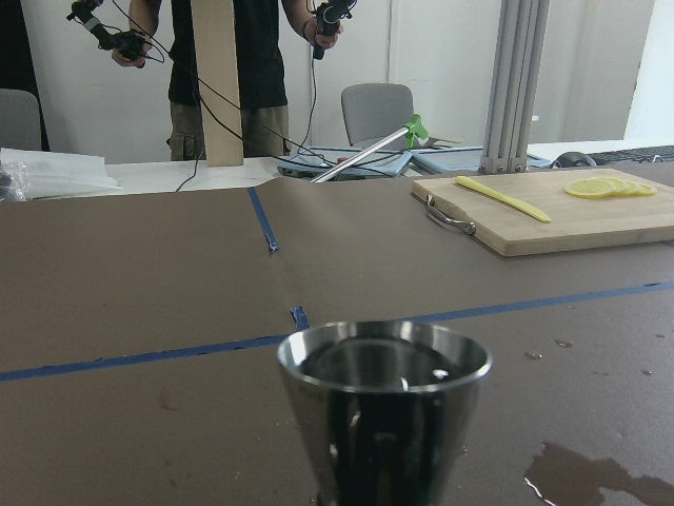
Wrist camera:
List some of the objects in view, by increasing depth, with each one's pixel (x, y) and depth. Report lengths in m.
1. wooden cutting board: [576, 224]; 0.513 m
2. yellow lemon slice: [622, 187]; 0.613 m
3. yellow lemon slice: [594, 188]; 0.615 m
4. yellow lemon slice: [632, 188]; 0.617 m
5. yellow lemon slice: [643, 189]; 0.629 m
6. yellow knife: [466, 181]; 0.639 m
7. clear plastic bag: [14, 176]; 0.910 m
8. white paper: [50, 174]; 0.991 m
9. black computer mouse: [568, 159]; 1.280 m
10. gray chair: [371, 112]; 2.289 m

